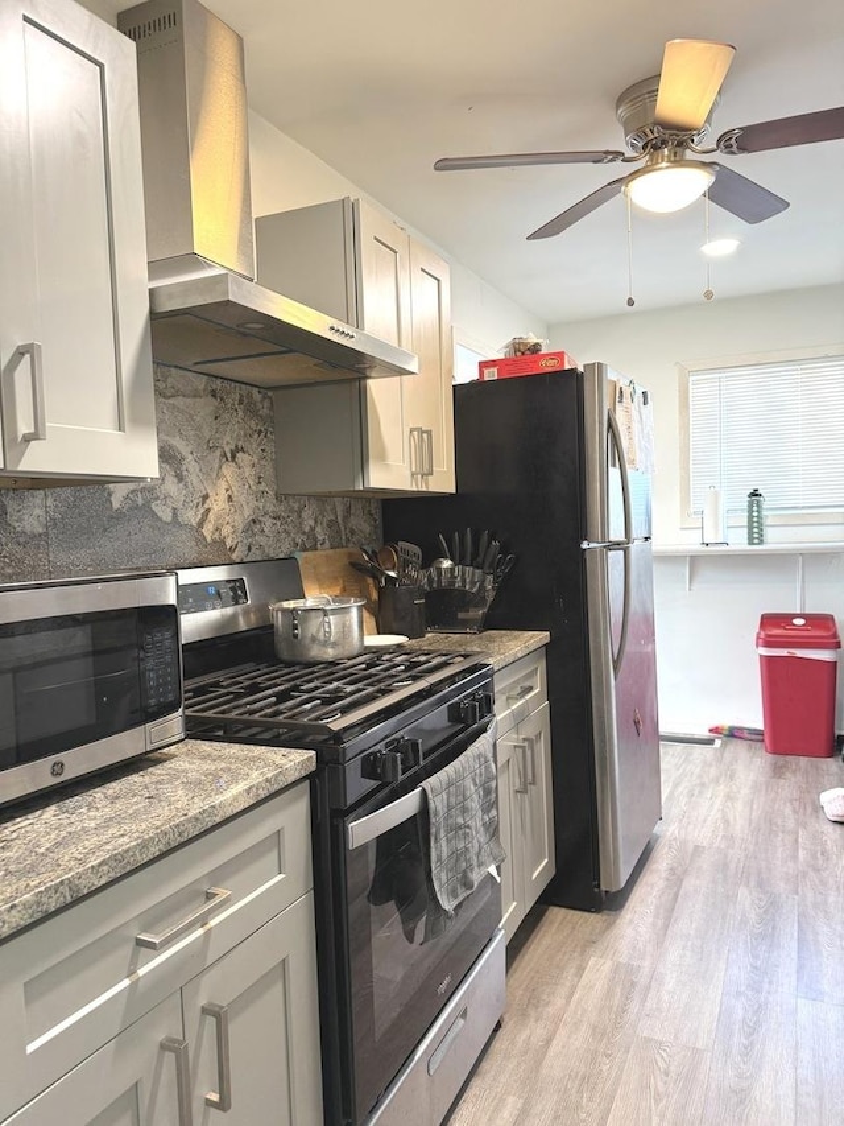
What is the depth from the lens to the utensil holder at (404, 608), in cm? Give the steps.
Edges: (409, 585), (409, 638)
True size across the view: about 17.2 cm
Size in the image = 638 - 585 = 53 px
Focal length: about 780 px
Distance = focal length * true size / size in the image = 780 * 17.2 / 53 = 253.1 cm
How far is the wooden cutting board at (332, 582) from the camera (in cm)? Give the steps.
Edges: (296, 556), (376, 632)
True size across the view: about 35.9 cm
Size in the image = sqrt((376 - 296)^2 + (632 - 556)^2) = 110 px
Distance = focal length * true size / size in the image = 780 * 35.9 / 110 = 254.6 cm
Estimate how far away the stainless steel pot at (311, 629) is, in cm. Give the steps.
Edges: (273, 628), (364, 628)
True size across the view: about 23.0 cm
Size in the image = 364 - 273 = 91 px
Distance = focal length * true size / size in the image = 780 * 23.0 / 91 = 197.1 cm
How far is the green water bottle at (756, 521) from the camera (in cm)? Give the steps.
Edges: (755, 488), (755, 546)
True size across the view: about 33.3 cm
Size in the image = 546 - 488 = 58 px
Distance = focal length * true size / size in the image = 780 * 33.3 / 58 = 447.8 cm
